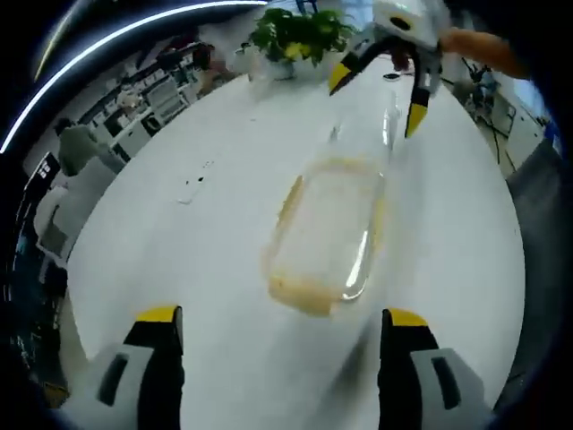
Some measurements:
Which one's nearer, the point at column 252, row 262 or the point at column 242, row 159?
The point at column 252, row 262.
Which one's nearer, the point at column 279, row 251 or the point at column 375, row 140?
The point at column 279, row 251.
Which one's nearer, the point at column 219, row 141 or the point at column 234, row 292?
The point at column 234, row 292.
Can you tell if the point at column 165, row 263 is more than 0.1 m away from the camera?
Yep.
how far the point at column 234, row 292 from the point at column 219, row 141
0.343 m.
